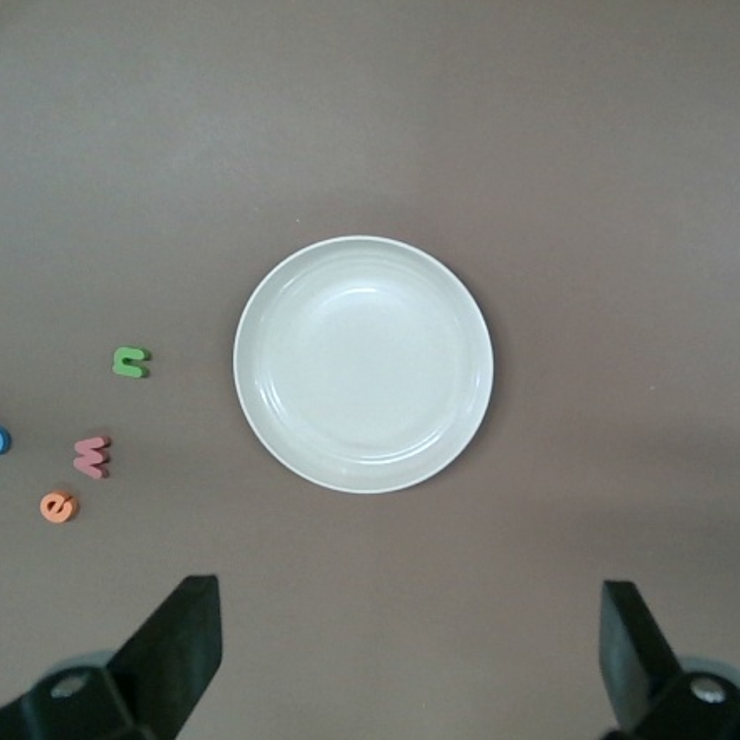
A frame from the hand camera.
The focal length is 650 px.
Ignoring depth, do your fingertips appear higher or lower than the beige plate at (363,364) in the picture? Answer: lower
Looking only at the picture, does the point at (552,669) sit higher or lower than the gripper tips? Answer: lower
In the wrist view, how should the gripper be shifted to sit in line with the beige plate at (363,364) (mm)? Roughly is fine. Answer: 61 left, 14 up
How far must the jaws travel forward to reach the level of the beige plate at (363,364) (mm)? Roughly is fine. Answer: 354
